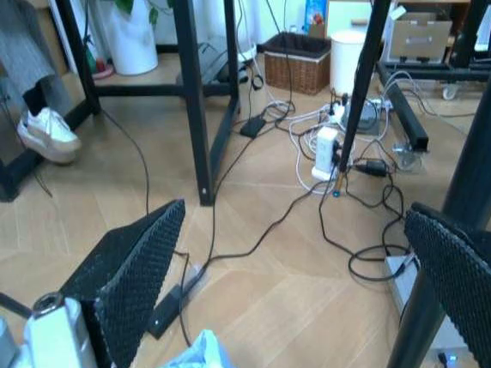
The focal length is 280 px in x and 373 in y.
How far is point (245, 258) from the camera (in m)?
0.957
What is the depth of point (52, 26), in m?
2.148
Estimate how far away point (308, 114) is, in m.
1.692
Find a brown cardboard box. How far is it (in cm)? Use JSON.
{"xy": [421, 36], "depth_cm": 188.6}
